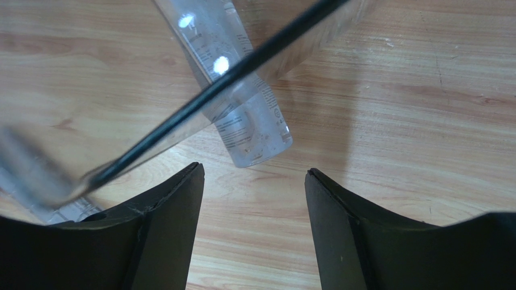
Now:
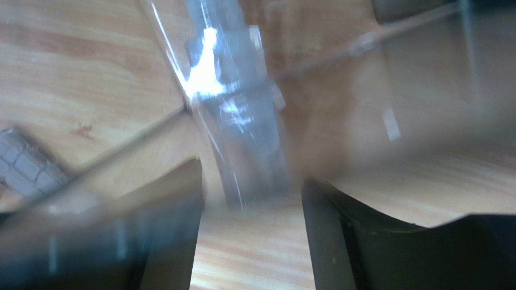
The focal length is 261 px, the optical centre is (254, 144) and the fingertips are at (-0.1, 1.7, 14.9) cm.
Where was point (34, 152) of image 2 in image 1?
[24, 150]
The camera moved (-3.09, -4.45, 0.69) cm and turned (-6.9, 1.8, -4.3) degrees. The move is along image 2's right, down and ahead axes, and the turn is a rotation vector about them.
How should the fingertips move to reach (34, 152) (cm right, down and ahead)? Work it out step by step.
Match in image 1: (24, 150)
Lens distortion: small
Without the rotation = (24, 150) rotated by (6.9, -1.8, 4.3) degrees = (8, 100)
Disparity in y = 100 - 152 = -52 px
Pixels from centre = 100 - 144 = -44 px
Depth = (focal length · move down - pixels from centre · move ahead) / disparity = (261 · (-4.45) - (-44) · 0.69) / (-52) = (-1161.45 - (-30.36)) / (-52) = -1131.09 / (-52) = 21.8 cm
Right of the camera ≈ -18.7 cm
Down from the camera ≈ 0.7 cm
From the fingertips = (right, down, depth) - fingertips = (-18.7, 0.7, 21.8) - (-0.1, 1.7, 14.9) = (-18.6, -1.0, 6.9) cm
Is that point where the fingertips would close? no
